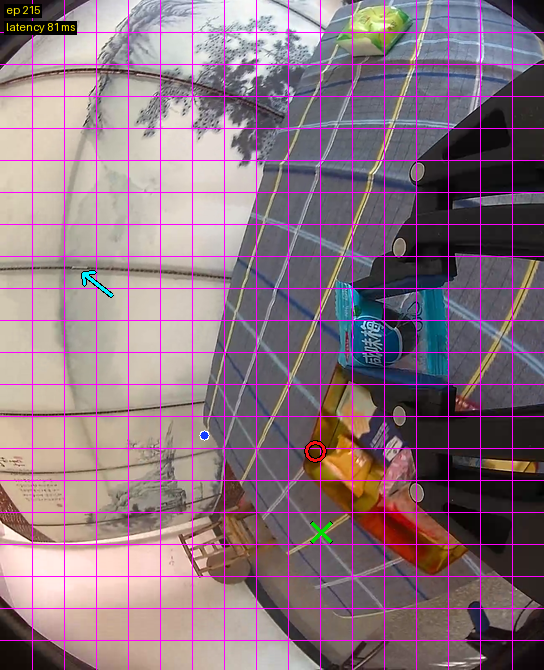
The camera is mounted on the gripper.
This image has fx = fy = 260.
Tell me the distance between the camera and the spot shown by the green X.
13.8 inches
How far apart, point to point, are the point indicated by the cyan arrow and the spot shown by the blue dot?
36.4 inches
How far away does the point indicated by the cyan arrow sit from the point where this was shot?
19.4 inches
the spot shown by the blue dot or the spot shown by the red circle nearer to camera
the spot shown by the red circle
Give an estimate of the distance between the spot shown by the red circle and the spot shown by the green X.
7.8 inches
